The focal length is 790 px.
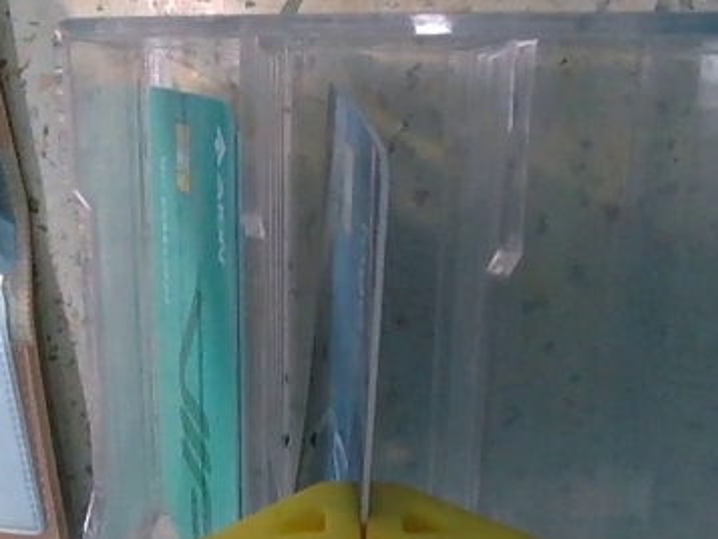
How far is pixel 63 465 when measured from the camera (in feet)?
0.61

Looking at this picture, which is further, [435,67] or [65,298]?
[65,298]

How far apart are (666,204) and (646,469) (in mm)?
47

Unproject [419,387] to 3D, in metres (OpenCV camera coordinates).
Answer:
(0.011, 0.022, 0.148)

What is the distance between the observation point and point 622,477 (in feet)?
0.47

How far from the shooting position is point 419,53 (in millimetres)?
133

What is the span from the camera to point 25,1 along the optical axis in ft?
0.53

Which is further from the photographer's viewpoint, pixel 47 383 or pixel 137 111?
pixel 47 383

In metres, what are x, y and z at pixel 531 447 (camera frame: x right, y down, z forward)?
(0.032, 0.032, 0.146)

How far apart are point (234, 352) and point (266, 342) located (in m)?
0.01

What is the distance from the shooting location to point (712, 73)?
0.12 meters

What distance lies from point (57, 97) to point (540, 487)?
124 millimetres

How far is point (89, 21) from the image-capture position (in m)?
0.15

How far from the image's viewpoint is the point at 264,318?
13.7 centimetres

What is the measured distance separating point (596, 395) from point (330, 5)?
0.08 m

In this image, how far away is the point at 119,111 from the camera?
155 millimetres

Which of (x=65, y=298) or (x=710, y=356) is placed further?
(x=65, y=298)
